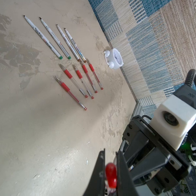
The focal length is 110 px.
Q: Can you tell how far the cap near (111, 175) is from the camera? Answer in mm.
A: I'd estimate 69 mm.
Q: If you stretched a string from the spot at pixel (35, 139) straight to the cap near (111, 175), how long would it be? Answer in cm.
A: ~24.9 cm
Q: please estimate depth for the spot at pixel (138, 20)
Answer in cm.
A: The depth is 58.3 cm.
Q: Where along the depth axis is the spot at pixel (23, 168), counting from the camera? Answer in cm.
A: Roughly 24.1 cm from the viewpoint.
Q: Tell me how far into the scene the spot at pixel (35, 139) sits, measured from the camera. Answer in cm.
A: 26.8 cm.
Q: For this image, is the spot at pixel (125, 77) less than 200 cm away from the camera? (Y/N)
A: Y.
